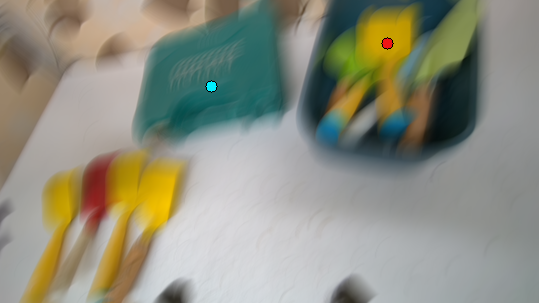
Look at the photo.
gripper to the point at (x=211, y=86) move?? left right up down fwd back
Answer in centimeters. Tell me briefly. 6.7 cm left, 5.4 cm up and 28.1 cm forward, gripper frame.
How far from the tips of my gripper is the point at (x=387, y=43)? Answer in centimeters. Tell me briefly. 33.7 cm, roughly.
